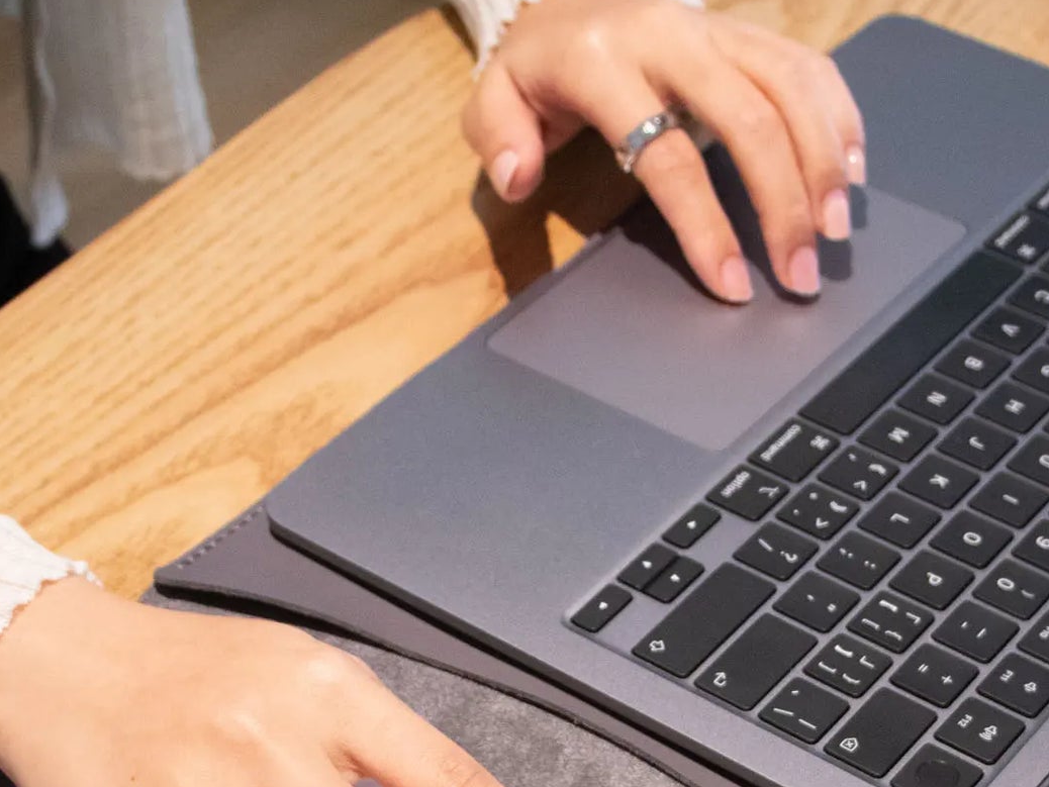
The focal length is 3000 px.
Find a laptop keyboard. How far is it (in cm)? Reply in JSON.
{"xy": [1014, 462], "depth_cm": 83.4}
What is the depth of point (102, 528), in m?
0.865
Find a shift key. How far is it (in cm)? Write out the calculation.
Position in the image: (702, 618)
Opposite edges: (648, 664), (756, 576)
Size in the image = sqrt((756 - 648)**2 + (664 - 576)**2) = 139 px
Physical size ~ 3.7 cm
Distance = focal length * physical size / size in the image = 3000 * 3.7 / 139 = 79.9 cm
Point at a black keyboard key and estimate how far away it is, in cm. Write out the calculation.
Position in the image: (911, 343)
Opposite edges: (819, 426), (1008, 259)
Size in the image = sqrt((1008 - 819)**2 + (426 - 259)**2) = 252 px
Physical size ~ 7.4 cm
Distance = focal length * physical size / size in the image = 3000 * 7.4 / 252 = 88.1 cm
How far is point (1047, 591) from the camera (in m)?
0.798
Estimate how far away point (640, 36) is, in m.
0.963
